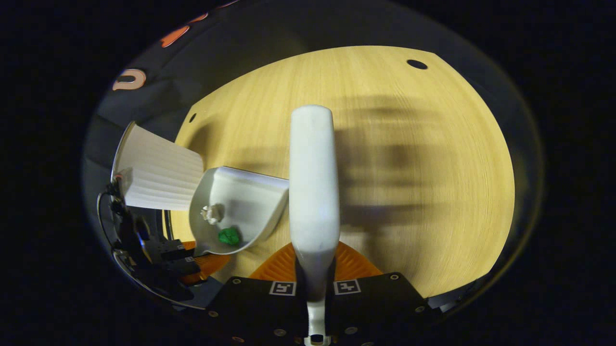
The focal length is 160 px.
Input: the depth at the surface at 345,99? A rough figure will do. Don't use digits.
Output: two hundred eighty-eight millimetres
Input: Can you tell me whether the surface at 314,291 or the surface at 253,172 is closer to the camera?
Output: the surface at 314,291
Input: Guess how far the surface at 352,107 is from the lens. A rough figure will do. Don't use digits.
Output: two hundred seventy-seven millimetres
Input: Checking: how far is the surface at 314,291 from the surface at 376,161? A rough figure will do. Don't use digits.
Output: two hundred twenty-six millimetres
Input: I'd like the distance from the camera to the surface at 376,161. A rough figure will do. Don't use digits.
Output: two hundred thirty-seven millimetres
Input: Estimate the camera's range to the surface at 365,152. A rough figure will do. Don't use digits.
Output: two hundred forty-seven millimetres
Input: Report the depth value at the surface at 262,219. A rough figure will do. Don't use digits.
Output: two hundred eighty-two millimetres
